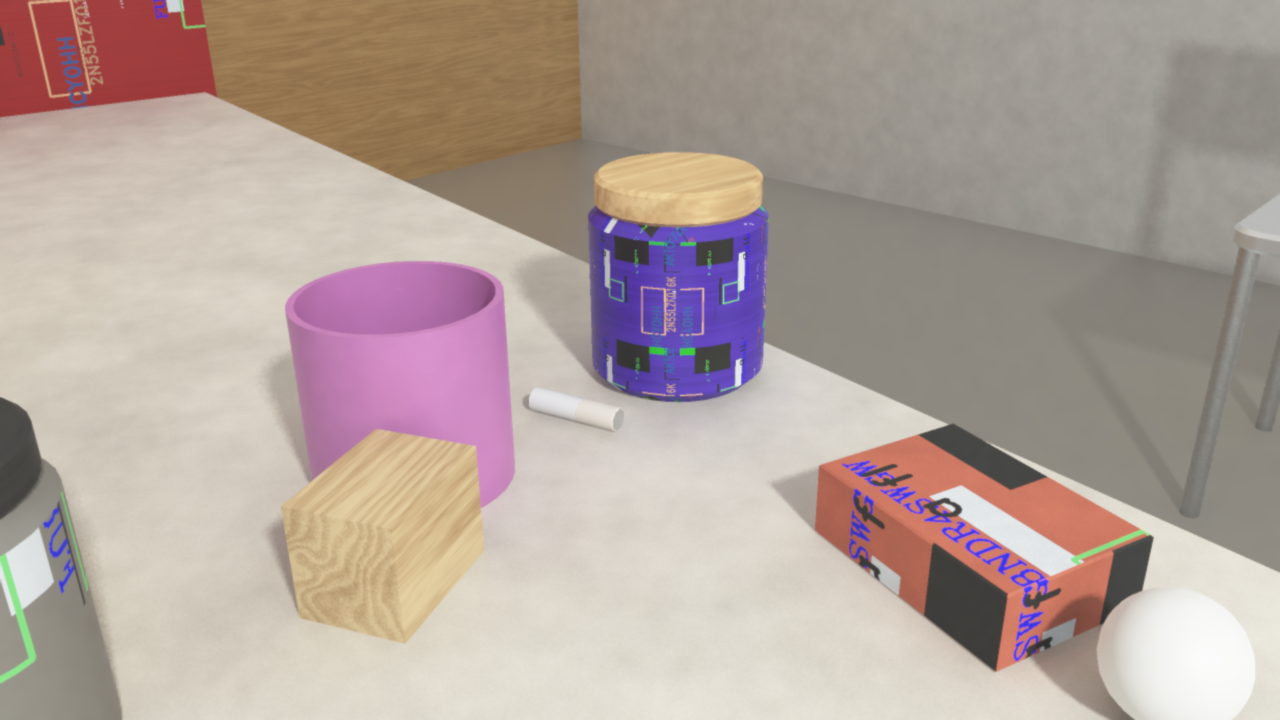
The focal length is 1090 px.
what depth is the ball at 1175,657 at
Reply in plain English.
The ball at 1175,657 lies at roughly 28.9 cm from the camera.

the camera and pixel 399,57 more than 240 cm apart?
yes

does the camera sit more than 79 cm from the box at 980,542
no

